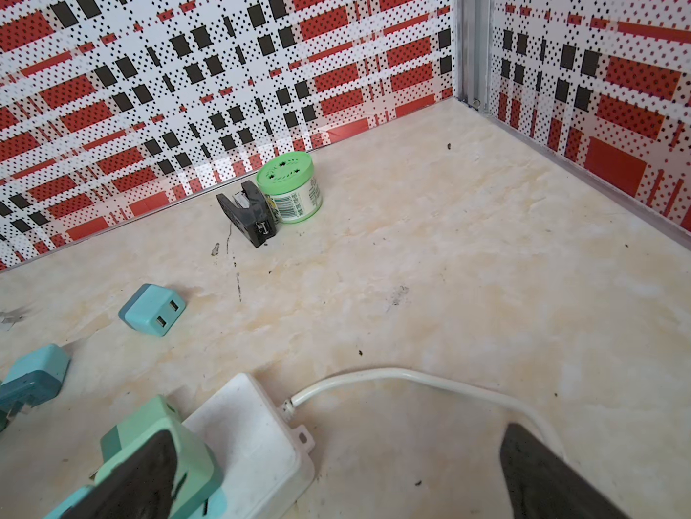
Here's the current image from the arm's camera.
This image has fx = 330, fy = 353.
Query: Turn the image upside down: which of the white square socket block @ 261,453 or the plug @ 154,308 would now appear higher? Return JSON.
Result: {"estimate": "the white square socket block"}
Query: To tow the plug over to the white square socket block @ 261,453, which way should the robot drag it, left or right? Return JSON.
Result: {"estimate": "right"}
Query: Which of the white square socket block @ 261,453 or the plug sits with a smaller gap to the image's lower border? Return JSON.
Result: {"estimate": "the white square socket block"}
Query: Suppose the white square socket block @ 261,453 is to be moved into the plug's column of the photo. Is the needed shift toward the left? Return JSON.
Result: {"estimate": "yes"}
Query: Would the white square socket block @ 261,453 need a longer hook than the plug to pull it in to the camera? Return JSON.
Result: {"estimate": "no"}
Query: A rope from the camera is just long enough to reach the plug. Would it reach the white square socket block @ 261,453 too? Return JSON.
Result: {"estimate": "yes"}
